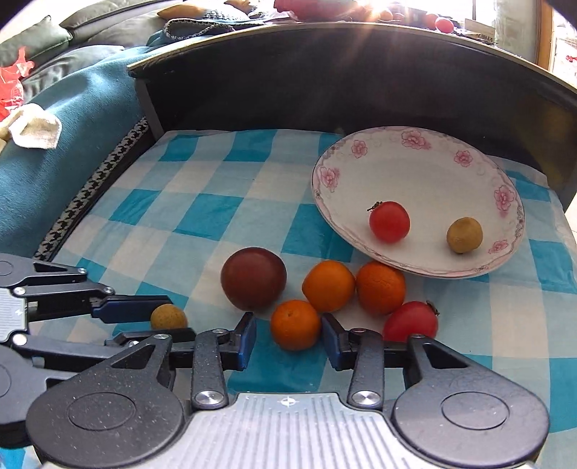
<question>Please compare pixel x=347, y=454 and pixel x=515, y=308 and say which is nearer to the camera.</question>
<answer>Pixel x=347, y=454</answer>
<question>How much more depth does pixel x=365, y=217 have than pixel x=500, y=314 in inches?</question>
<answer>2.4 in</answer>
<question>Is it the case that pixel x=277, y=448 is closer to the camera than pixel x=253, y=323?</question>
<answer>Yes</answer>
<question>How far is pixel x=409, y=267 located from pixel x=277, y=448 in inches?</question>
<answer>4.9 in</answer>
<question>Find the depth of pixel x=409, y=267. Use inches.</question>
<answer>5.5 in</answer>
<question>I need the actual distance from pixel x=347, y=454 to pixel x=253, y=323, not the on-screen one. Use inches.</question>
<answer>3.7 in</answer>
